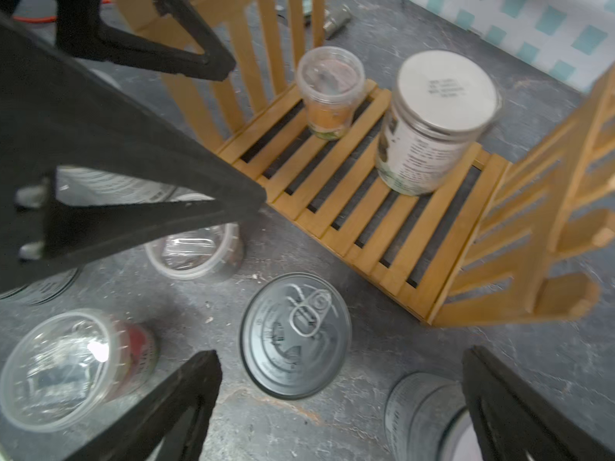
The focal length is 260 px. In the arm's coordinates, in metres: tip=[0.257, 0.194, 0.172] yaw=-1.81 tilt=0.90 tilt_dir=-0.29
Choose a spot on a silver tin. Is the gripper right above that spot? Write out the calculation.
Silver tin: at (295, 330)
Spot straight below the gripper: (332, 362)
Gap right in the picture: about -0.026 m
Gap up in the picture: about 0.018 m
Picture right, in the arm's axes = (cos(yaw), sin(yaw)) = (cos(-1.81), sin(-1.81)) = (-0.237, -0.972)
Picture up, in the arm's axes = (-sin(yaw), cos(yaw)) = (0.972, -0.237)
Move = gap right * picture right + gap up * picture up = -0.026 * (-0.237, -0.972) + 0.018 * (0.972, -0.237) = (0.024, 0.021) m
New position = tip + move = (0.257, 0.194) + (0.024, 0.021) = (0.281, 0.215) m
Distance to move = sqrt(0.024^2 + 0.021^2) = 0.032 m
Lined up (within 0.02 m)? 0.032 >= 0.02, so no
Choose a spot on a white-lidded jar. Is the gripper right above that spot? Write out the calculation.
White-lidded jar: at (446, 100)
Spot straight below the gripper: (332, 362)
Gap right in the picture: about 0.088 m
Gap up in the picture: about 0.181 m
Picture right, in the arm's axes = (cos(yaw), sin(yaw)) = (cos(-1.81), sin(-1.81)) = (-0.237, -0.972)
Picture up, in the arm's axes = (-sin(yaw), cos(yaw)) = (0.972, -0.237)
Move = gap right * picture right + gap up * picture up = 0.088 * (-0.237, -0.972) + 0.181 * (0.972, -0.237) = (0.155, -0.128) m
New position = tip + move = (0.257, 0.194) + (0.155, -0.128) = (0.412, 0.066) m
Distance to move = sqrt(0.155^2 + (-0.128)^2) = 0.201 m
Lined up (within 0.02 m)? 0.201 >= 0.02, so no
